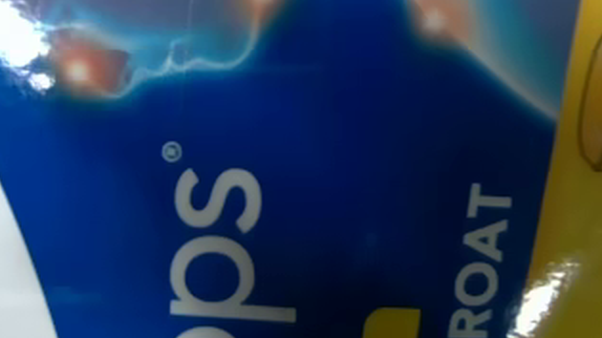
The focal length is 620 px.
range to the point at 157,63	5.3 cm
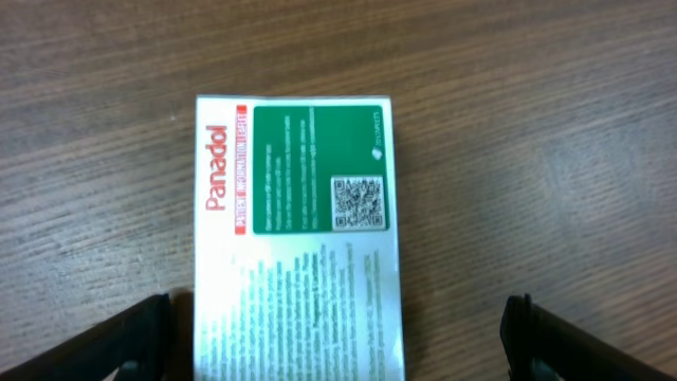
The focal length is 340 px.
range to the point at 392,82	12.5 cm
